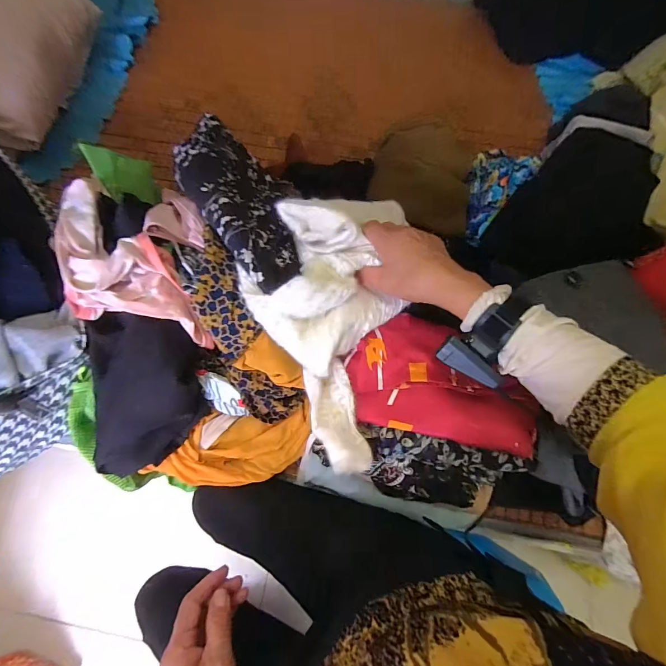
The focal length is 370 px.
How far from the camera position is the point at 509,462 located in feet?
1.517

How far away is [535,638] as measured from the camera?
203mm

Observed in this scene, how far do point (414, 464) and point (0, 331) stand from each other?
50.1 cm

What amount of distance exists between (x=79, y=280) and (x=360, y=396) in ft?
1.101

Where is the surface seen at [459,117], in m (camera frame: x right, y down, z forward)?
(0.298, -0.510, 0.904)

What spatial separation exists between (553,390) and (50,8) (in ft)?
3.705

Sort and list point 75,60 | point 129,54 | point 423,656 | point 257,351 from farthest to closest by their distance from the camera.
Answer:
point 129,54 > point 75,60 > point 257,351 > point 423,656

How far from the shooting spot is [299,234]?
448 mm

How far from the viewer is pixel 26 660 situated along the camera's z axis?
32.35 inches

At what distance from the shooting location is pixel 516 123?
89.9 centimetres

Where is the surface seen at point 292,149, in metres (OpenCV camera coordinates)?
(-0.083, -0.372, 0.766)

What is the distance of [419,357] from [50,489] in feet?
3.905

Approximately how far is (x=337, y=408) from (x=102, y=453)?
0.279 m

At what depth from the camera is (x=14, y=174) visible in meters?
0.554

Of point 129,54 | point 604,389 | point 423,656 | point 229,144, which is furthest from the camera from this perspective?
point 129,54

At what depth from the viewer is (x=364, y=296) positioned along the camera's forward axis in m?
0.465

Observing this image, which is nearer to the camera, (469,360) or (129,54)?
(469,360)

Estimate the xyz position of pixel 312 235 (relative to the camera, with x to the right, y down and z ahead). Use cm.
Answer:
(-2.5, -11.5, 44.3)

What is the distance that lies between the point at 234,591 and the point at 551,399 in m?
0.390

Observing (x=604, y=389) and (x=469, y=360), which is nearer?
(x=604, y=389)

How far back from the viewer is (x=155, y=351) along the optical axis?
43.2 cm

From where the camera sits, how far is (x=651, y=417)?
280 millimetres
